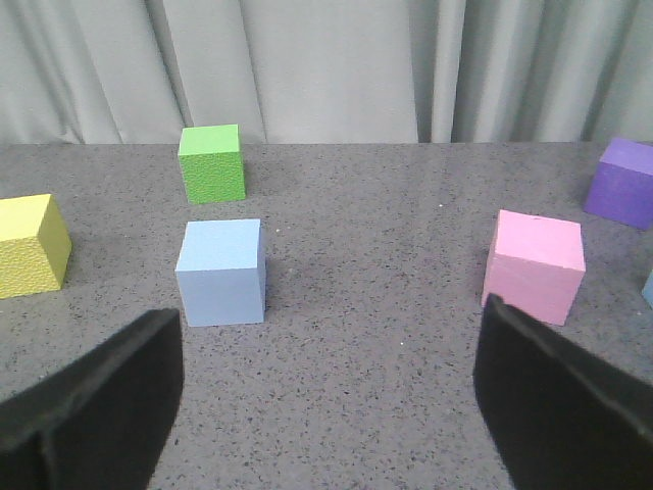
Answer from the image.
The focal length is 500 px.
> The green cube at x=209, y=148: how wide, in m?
0.06 metres
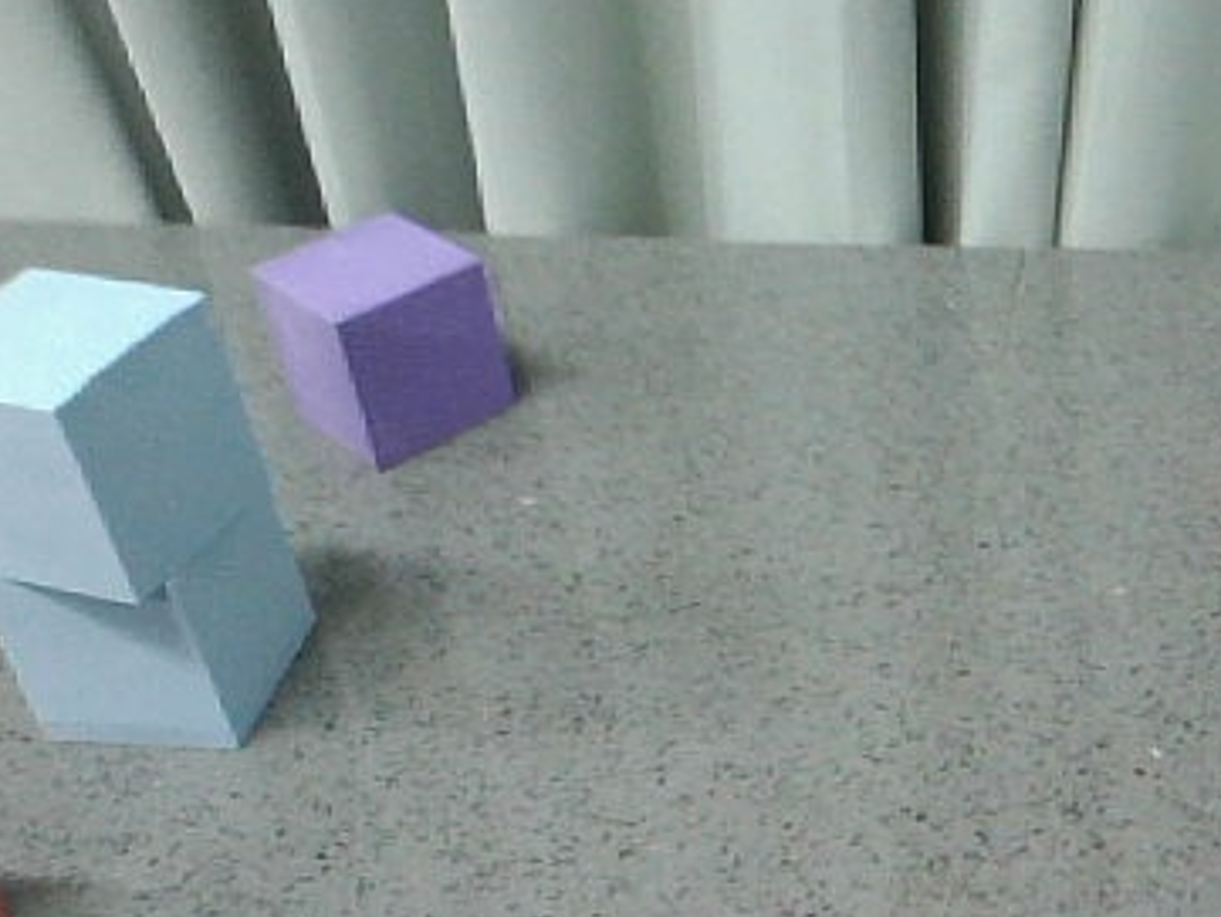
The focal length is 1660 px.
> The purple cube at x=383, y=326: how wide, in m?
0.08 metres
